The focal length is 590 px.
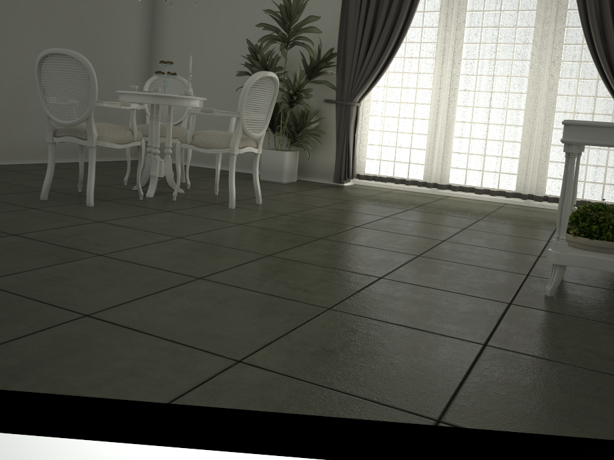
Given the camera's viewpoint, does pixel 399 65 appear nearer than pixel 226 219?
No

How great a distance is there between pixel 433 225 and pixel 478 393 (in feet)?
9.47

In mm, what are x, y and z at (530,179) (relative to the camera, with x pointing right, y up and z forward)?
(2222, 508, 5837)

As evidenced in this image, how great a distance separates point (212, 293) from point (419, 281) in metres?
1.00

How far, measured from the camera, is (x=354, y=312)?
89.5 inches

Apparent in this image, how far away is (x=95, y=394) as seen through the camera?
1.49 meters

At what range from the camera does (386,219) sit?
15.0ft

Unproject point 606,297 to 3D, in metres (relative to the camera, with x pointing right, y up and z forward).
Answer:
(1.40, -0.31, 2.79)

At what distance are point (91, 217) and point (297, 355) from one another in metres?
2.34

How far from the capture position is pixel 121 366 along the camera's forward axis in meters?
1.66

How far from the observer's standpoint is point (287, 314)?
219 centimetres

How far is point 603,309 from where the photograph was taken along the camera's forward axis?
258cm

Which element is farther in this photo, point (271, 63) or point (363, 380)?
point (271, 63)

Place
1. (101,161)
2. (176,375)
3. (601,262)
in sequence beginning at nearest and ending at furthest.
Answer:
(176,375)
(601,262)
(101,161)

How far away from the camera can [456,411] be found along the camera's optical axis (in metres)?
1.55

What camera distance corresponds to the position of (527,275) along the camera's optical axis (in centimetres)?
309

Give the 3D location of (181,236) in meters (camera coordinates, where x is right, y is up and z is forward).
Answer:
(-0.71, -0.03, 3.37)

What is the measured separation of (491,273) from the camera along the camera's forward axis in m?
3.07

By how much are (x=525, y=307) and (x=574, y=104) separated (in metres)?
3.74

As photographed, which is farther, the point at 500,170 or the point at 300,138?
the point at 300,138

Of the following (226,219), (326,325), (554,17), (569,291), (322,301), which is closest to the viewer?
(326,325)

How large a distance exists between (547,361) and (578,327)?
1.52 feet

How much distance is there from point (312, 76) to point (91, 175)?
121 inches
